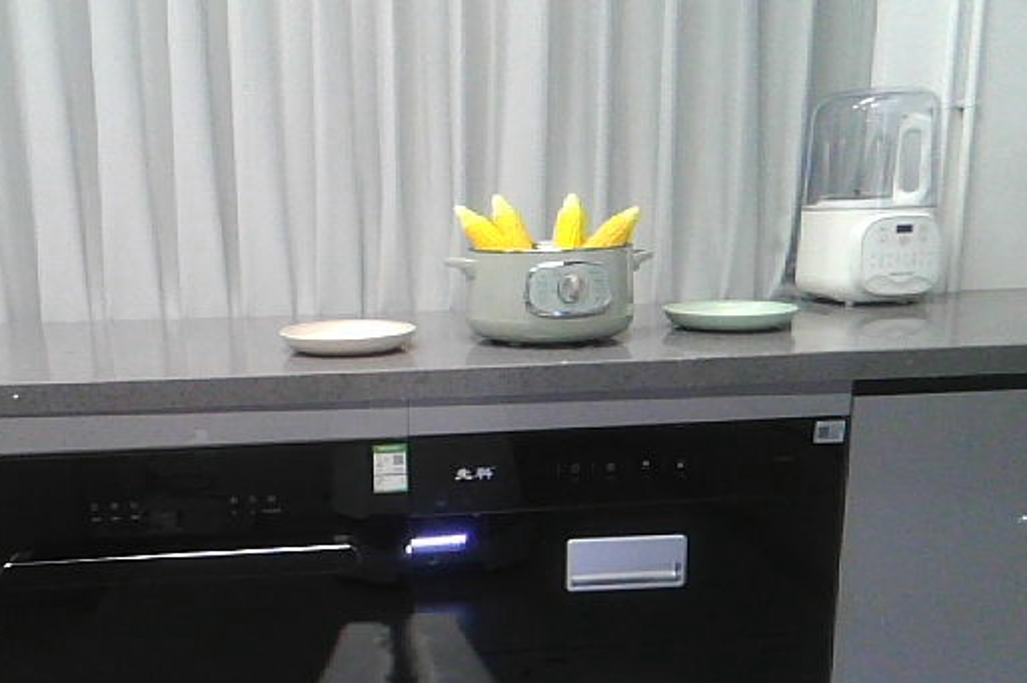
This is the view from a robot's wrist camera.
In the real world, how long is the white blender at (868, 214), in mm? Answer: 363 mm
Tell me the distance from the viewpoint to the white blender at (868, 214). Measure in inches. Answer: 67.0 in
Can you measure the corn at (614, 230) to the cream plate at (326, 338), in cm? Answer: 44.8 cm
